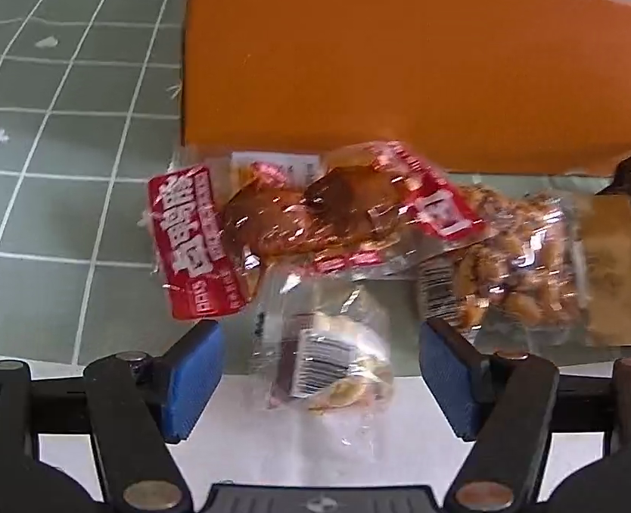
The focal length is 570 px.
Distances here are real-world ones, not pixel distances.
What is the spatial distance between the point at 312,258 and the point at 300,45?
8.8cm

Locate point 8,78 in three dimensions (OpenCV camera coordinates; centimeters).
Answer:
(-18.5, -10.2, 29.0)

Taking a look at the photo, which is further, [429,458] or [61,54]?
[61,54]

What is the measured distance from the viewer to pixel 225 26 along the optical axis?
0.690ft

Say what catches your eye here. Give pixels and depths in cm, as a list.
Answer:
- orange box [416,47]: 22.9 cm

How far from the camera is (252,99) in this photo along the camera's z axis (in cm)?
24.1

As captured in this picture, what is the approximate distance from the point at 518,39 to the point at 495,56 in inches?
0.55

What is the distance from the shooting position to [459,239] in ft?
0.754

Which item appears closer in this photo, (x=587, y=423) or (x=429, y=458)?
(x=587, y=423)

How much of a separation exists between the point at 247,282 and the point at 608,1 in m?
0.205

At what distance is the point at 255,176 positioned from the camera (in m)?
0.227

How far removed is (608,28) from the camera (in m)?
0.229

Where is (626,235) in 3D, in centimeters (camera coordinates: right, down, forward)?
(14.3, -0.7, 23.3)

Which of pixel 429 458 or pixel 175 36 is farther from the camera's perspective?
pixel 175 36

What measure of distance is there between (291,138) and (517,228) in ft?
0.368

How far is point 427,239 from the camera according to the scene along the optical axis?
8.96 inches

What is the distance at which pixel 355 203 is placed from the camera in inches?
9.03

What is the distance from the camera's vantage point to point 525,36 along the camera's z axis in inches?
9.04
